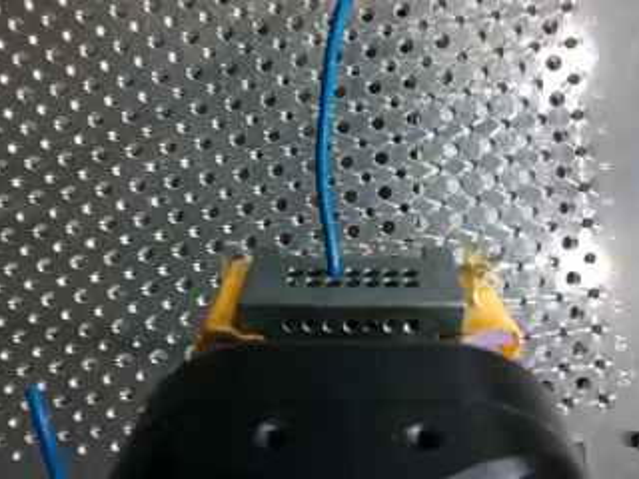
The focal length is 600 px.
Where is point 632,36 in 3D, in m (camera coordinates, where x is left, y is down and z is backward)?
(-0.173, -0.112, -0.325)

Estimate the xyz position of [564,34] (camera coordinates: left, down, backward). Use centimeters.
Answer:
(-13.6, -11.4, -32.8)

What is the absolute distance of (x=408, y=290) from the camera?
11.4 centimetres

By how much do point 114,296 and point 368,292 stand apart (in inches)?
10.81

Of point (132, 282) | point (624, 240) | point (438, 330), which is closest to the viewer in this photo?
point (438, 330)

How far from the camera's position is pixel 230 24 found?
34.5 cm

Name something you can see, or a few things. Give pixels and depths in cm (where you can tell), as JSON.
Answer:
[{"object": "blue cable", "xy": [328, 128]}, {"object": "black connector", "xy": [348, 292], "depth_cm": 11.5}]

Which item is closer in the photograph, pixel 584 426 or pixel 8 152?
pixel 584 426

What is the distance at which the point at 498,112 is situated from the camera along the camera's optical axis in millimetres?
332

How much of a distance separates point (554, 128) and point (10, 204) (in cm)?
31.5

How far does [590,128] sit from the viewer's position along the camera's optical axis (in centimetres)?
32.8

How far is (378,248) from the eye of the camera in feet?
1.115

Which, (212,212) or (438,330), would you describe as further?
(212,212)

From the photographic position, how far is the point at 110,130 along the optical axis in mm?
353

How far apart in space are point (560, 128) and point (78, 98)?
27.4 centimetres

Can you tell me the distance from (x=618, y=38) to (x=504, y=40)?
0.062 m

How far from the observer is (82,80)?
0.354 metres

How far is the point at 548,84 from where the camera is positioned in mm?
329
